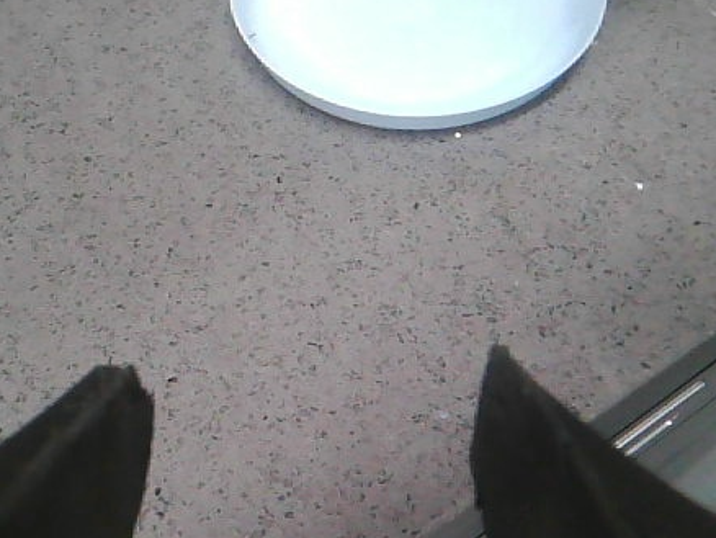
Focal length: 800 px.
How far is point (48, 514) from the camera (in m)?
0.086
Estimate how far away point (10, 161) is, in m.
0.369
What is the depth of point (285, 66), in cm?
38.4
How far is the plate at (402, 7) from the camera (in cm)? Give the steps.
True size ≈ 17.9 cm
Edge pixels: (231, 7), (604, 7)
Size in pixels = 604 − 231 = 373 px
Depth = focal length × true size ÷ size in pixels = 800 × 17.9 ÷ 373 = 38.4 cm
